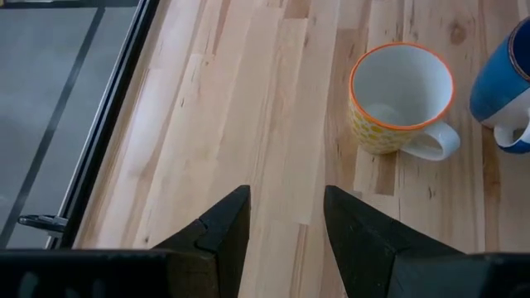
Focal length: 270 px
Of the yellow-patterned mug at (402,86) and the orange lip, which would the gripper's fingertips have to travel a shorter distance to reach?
orange lip

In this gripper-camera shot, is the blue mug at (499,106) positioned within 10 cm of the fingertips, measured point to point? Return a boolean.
False

